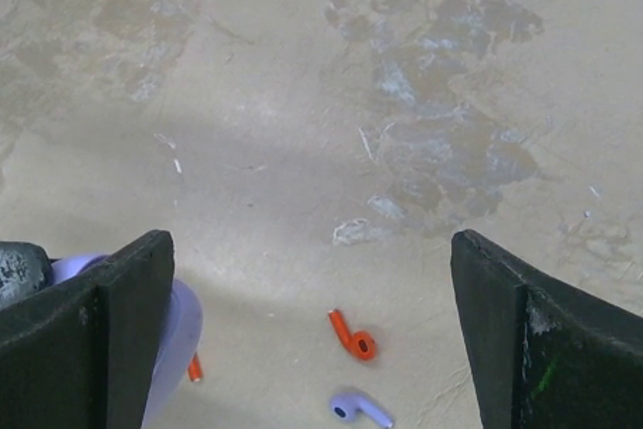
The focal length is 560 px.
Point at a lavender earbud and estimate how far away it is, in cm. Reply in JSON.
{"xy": [345, 404], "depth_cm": 28.2}
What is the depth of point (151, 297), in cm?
13.1
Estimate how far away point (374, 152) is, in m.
0.318
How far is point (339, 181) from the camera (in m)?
0.317
